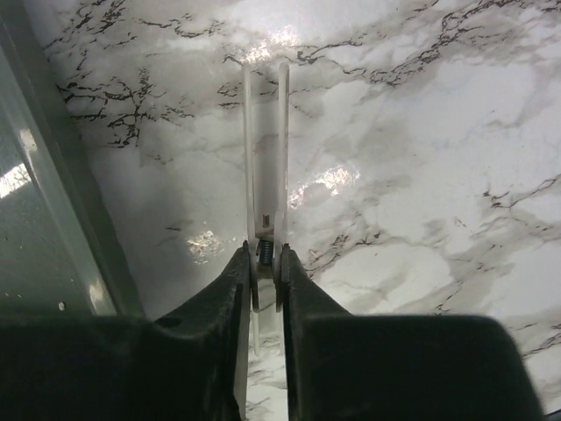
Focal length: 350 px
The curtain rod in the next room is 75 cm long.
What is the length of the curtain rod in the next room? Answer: 75 cm
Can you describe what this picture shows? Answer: A dark gripper is at a slim, pale, clip-like object with a small spring, above a white marble-patterned surface with a grey-green object along the left edge.
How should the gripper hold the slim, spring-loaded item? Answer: Gently, without squeezing too hard.
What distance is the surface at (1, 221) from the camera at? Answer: 16.4 cm.
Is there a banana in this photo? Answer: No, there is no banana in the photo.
